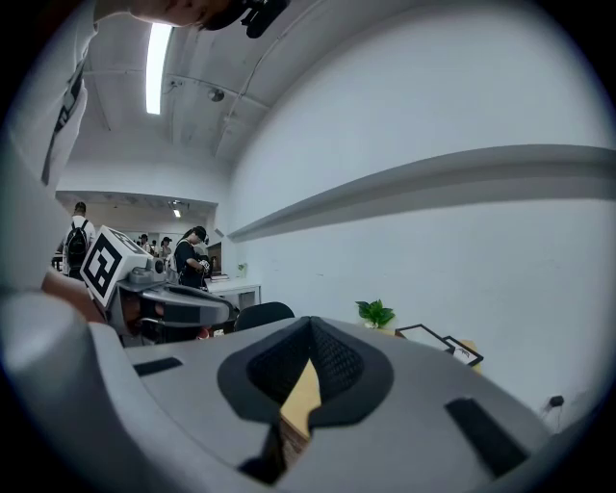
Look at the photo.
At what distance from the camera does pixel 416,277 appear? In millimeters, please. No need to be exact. 591
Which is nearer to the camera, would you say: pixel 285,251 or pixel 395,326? pixel 395,326
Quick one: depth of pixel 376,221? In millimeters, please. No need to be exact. 750
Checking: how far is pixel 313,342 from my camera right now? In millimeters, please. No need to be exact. 97
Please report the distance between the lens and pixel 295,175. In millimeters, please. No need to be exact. 1045
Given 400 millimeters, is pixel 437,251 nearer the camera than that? no
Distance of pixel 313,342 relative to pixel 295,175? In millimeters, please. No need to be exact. 1131
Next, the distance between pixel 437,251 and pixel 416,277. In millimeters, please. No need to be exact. 154
